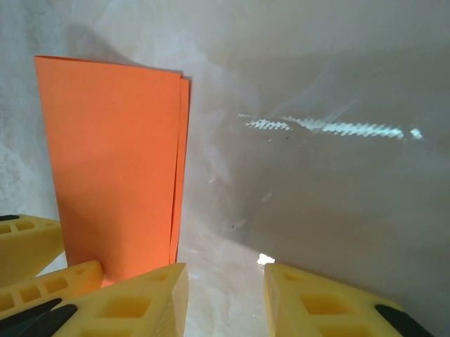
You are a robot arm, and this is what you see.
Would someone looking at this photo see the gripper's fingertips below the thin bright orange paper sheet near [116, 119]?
yes

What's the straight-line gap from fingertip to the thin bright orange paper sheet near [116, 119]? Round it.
8 cm

